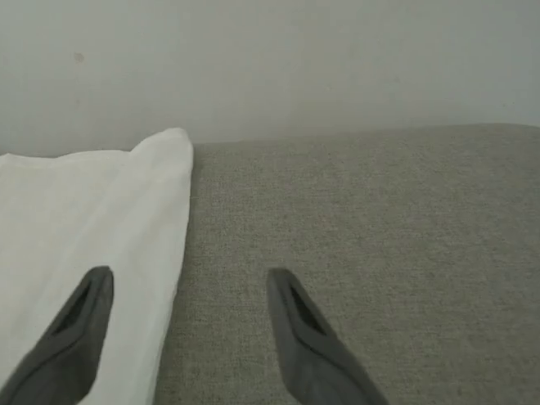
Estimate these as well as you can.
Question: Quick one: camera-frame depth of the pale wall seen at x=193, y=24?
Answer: Approximately 39 centimeters.

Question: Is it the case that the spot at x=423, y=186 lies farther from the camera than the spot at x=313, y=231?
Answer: Yep.

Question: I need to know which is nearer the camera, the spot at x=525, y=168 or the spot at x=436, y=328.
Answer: The spot at x=436, y=328.

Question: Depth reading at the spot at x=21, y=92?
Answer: Approximately 40 centimeters.

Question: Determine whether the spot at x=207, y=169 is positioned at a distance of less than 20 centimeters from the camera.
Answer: Nope.

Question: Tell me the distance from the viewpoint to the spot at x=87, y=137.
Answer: Approximately 45 centimeters.

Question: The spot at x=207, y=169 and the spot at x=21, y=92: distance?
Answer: Approximately 27 centimeters.

